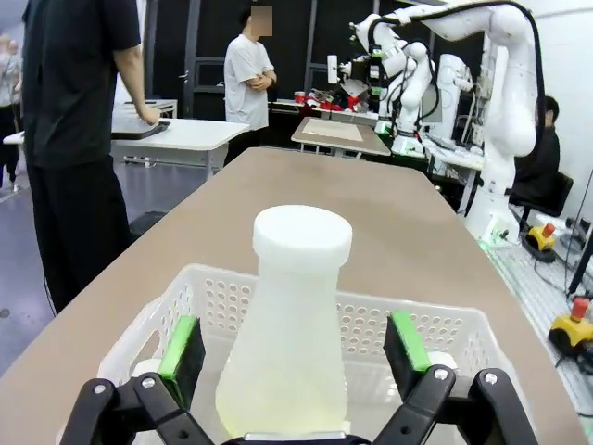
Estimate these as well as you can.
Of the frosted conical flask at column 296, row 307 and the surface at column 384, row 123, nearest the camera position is the frosted conical flask at column 296, row 307.
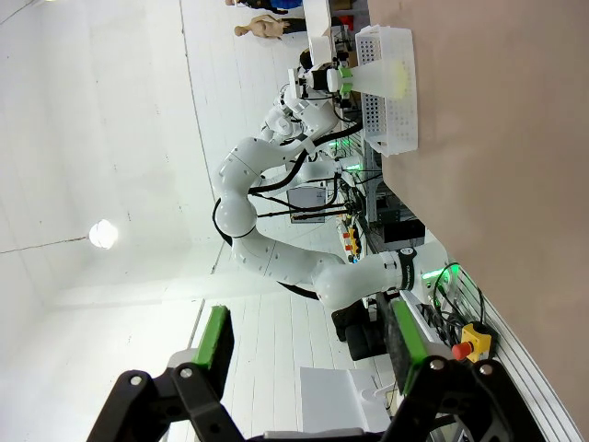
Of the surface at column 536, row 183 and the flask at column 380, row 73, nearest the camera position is the surface at column 536, row 183.
